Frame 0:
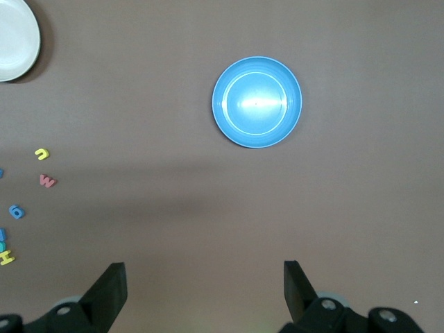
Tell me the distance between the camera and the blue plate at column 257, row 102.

Approx. 59.9 cm

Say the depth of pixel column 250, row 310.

Approx. 68.1 cm

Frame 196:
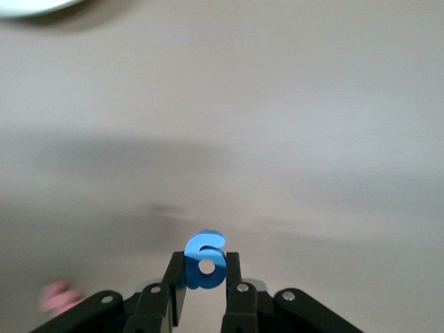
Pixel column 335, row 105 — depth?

Approx. 22.9 cm

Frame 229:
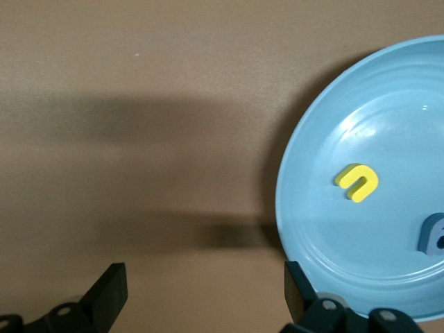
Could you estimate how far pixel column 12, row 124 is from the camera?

Approx. 18.3 cm

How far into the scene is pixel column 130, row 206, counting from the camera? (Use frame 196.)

Approx. 23.4 cm

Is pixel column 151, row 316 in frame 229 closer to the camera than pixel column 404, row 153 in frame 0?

Yes

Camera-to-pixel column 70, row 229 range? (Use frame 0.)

Approx. 65.6 cm

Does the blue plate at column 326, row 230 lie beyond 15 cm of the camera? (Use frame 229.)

Yes

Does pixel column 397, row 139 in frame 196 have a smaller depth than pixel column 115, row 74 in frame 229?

No

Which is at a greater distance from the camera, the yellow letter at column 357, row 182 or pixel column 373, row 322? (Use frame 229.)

The yellow letter at column 357, row 182

